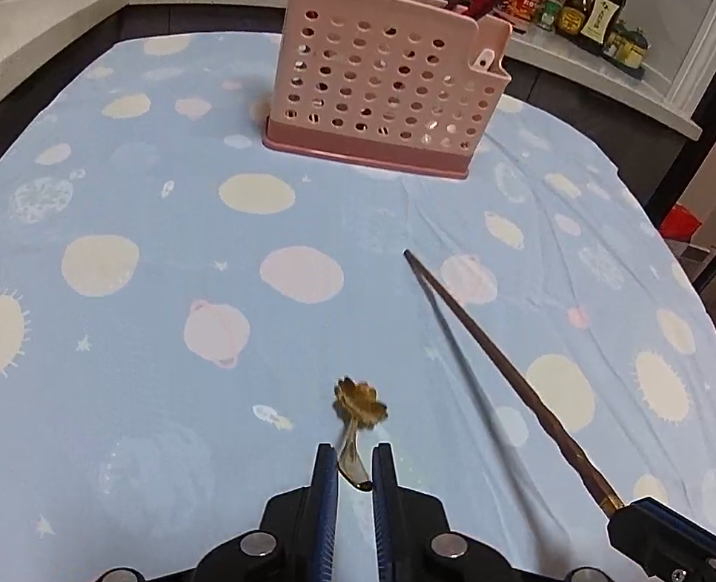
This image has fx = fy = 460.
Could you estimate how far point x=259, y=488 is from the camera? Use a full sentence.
The distance between the lens and point x=259, y=488 is 0.175m.
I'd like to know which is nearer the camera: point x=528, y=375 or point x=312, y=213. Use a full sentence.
Comparing how far point x=528, y=375 and point x=312, y=213 are from the camera, the nearer is point x=528, y=375.
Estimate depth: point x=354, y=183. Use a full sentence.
Along the camera's viewing axis, point x=354, y=183 is 0.345m out.
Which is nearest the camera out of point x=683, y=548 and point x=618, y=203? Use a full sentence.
Between point x=618, y=203 and point x=683, y=548, the nearer to the camera turns out to be point x=683, y=548.
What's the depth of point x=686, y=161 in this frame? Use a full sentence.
In this image, the depth of point x=686, y=161 is roughly 0.979m.
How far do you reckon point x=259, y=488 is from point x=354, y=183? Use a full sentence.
In the real scene, point x=259, y=488 and point x=354, y=183 are separated by 0.240m, point to point.
